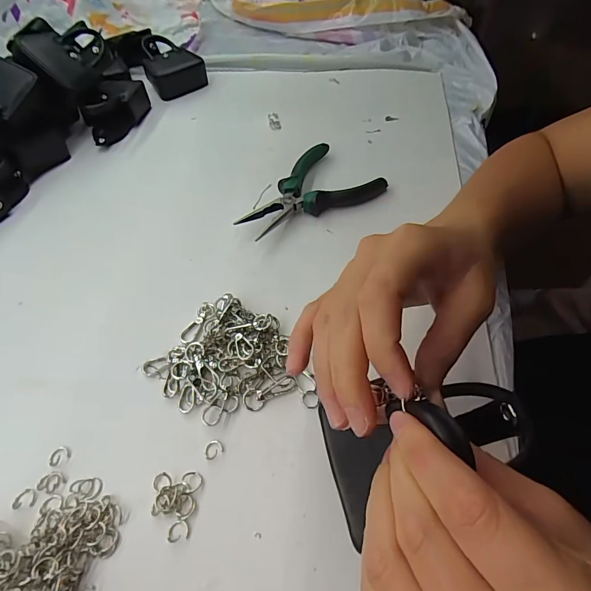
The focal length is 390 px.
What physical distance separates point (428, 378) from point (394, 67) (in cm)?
54.3

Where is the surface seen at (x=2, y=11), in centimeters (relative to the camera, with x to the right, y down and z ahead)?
(-55.3, -53.9, 73.8)

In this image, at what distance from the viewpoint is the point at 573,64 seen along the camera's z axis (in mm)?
1451

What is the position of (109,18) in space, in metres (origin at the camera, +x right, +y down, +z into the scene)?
(-0.346, -0.521, 0.723)

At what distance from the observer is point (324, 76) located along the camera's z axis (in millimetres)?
566

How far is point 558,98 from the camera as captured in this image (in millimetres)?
1538

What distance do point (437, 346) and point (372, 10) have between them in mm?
642

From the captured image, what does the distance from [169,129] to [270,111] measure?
135 mm

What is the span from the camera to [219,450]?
261 millimetres

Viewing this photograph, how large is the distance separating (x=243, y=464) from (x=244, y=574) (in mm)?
59

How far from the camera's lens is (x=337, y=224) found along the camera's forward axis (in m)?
0.39

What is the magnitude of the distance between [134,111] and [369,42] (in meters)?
0.36

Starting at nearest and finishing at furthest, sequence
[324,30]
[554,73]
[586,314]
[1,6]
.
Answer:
[324,30]
[1,6]
[586,314]
[554,73]

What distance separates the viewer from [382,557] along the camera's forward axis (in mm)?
124

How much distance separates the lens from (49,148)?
46.2 cm

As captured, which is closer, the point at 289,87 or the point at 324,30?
the point at 289,87

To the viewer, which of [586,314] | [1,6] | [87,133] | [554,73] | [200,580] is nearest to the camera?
[200,580]

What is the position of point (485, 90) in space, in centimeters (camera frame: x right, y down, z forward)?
(25.1, -27.0, 49.5)

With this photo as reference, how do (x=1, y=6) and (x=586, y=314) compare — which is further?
(x=586, y=314)

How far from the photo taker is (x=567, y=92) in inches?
60.28

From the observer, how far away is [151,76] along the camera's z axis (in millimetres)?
537

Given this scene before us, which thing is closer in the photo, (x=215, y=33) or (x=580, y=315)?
(x=215, y=33)

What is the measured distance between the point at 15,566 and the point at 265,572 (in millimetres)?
138
